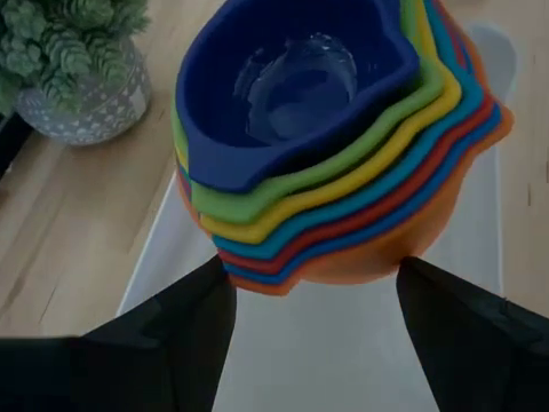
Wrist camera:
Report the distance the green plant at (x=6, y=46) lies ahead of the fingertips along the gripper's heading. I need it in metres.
approx. 0.098 metres
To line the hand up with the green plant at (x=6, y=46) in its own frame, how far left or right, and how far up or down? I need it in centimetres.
15.0 centimetres left, 6.9 centimetres up
